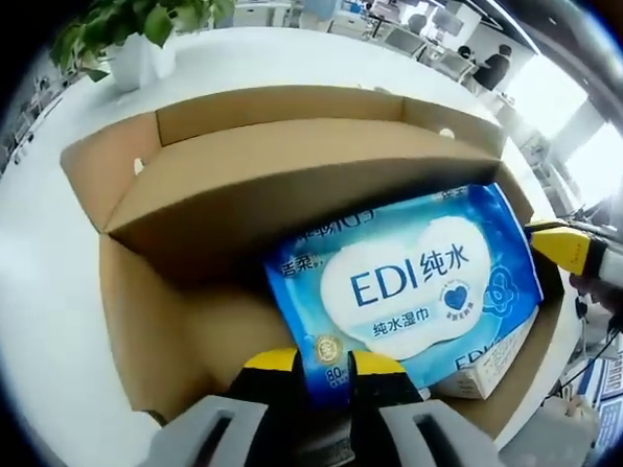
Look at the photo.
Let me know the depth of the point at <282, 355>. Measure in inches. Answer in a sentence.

The camera sees the point at <282, 355> at a depth of 3.7 in.

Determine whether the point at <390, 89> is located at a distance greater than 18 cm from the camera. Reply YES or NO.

YES

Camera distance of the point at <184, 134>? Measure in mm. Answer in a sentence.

The camera is separated from the point at <184, 134> by 170 mm.

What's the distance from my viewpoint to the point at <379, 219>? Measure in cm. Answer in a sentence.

The point at <379, 219> appears at a camera distance of 12.1 cm.

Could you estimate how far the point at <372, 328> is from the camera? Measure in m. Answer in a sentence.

The distance between the lens and the point at <372, 328> is 0.104 m.

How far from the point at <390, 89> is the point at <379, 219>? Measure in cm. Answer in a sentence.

A string stretched from the point at <379, 219> to the point at <390, 89> would measure 39.6 cm.

